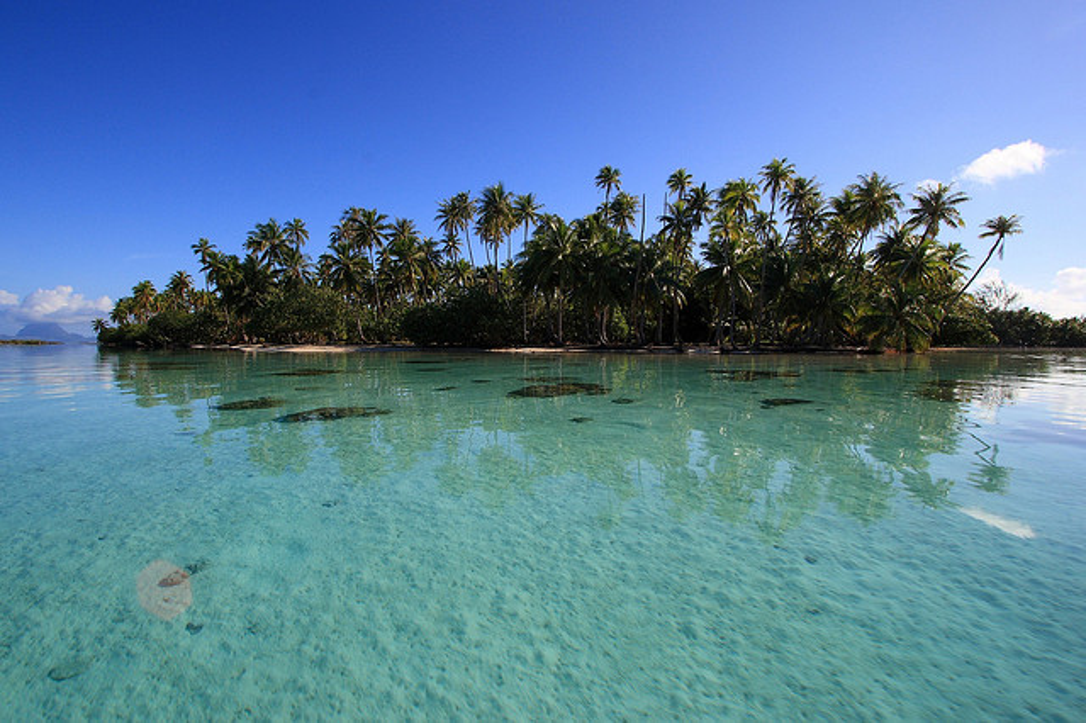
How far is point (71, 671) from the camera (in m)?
2.982
